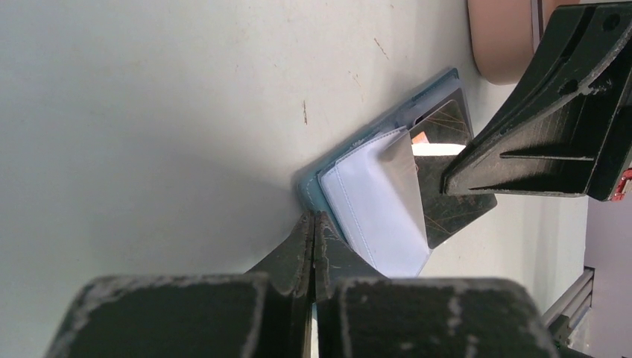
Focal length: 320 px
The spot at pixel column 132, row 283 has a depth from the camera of 3.3 cm.
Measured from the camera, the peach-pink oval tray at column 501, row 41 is 22.9 cm away.
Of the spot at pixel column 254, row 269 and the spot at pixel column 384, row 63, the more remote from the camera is the spot at pixel column 384, row 63.
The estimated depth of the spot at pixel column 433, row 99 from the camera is 20.0 cm.
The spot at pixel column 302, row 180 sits 14.8 cm from the camera.
